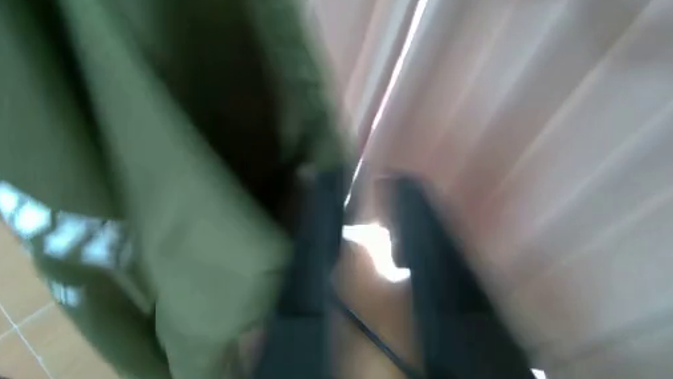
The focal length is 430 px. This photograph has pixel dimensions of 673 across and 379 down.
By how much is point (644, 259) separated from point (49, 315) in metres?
1.144

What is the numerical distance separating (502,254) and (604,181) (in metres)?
0.279

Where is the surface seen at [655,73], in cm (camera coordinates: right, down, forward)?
(35.8, -13.0, 48.5)

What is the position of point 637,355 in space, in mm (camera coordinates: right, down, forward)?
(514, 284, 725)

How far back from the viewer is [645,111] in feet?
1.679

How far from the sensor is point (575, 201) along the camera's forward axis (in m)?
0.643

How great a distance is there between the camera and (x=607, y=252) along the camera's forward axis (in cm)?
65.1

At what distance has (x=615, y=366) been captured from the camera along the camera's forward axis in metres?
0.776

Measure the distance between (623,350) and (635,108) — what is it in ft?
1.499

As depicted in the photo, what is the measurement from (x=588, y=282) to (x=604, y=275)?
0.034 metres

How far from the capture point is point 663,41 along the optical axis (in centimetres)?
46.6

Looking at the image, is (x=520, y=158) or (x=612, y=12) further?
(x=520, y=158)

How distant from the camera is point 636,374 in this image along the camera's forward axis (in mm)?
751

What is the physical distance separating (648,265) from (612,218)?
8.9cm

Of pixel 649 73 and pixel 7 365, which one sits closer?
pixel 649 73

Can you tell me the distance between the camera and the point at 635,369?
0.746 metres

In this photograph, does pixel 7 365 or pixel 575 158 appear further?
pixel 7 365

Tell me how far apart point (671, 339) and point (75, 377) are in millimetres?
1104

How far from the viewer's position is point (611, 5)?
19.21 inches

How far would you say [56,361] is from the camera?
89.6 cm

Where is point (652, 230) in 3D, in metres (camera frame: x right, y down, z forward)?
(0.434, 0.057, 0.588)
